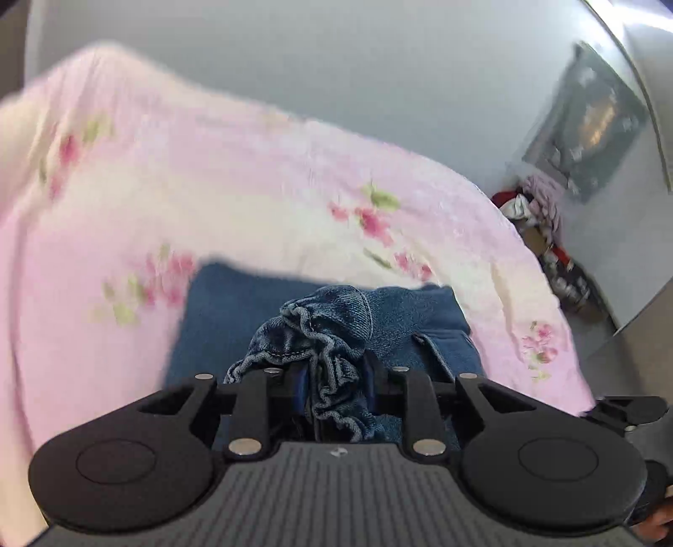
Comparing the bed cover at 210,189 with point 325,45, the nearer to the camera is the bed cover at 210,189.
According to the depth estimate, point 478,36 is 1.24 m from the camera.
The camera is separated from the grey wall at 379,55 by 1.40 m.
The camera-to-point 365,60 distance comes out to 1.42 m.
